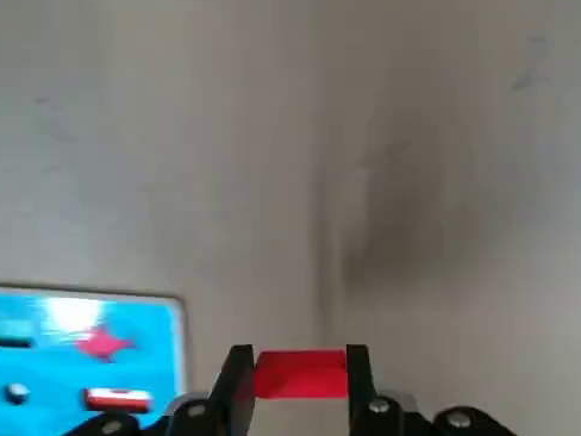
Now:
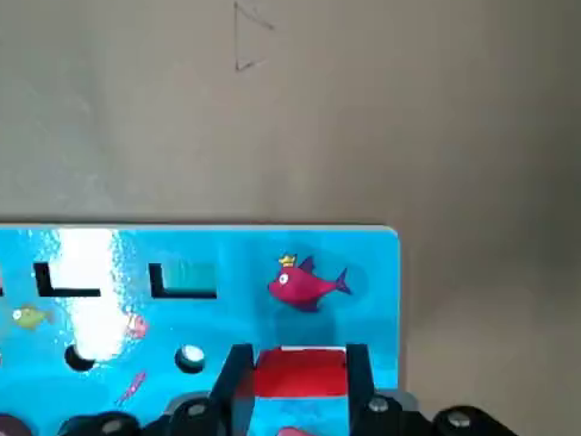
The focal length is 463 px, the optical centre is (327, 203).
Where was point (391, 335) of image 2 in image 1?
[174, 384]
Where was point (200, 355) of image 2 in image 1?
[25, 390]
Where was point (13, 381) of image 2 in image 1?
out of view
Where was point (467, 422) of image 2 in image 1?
on the gripper
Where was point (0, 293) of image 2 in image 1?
out of view
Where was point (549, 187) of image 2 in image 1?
[294, 277]
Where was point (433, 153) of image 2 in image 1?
[201, 245]
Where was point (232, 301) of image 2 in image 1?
[46, 351]
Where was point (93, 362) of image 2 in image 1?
out of view
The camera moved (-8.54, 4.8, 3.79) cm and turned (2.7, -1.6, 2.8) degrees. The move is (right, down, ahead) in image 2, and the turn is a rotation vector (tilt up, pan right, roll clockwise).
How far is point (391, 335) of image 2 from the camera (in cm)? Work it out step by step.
In image 1: (174, 384)
Lens distortion: small
With the camera's turn undone = (174, 384) rotated by (-2.7, 1.6, -2.8) degrees = (195, 415)
Shift in x = 195 - 391 = -196 px
Pixels from centre = 195 - 327 = -132 px
Depth = (focal length * move right - pixels from centre * move ahead) / shift = (463 * (-8.54) - (-132) * 3.79) / (-196) = (-3954.02 - (-500.28)) / (-196) = -3453.74 / (-196) = 17.6 cm
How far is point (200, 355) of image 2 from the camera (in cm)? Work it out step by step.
In image 1: (25, 390)
Lens distortion: small
With the camera's turn undone = (25, 390) rotated by (-2.7, 1.6, -2.8) degrees = (47, 427)
Shift in x = 47 - 200 = -153 px
Pixels from centre = 47 - 327 = -280 px
Depth = (focal length * move right - pixels from centre * move ahead) / shift = (463 * (-8.54) - (-280) * 3.79) / (-153) = (-3954.02 - (-1061.2)) / (-153) = -2892.82 / (-153) = 18.9 cm
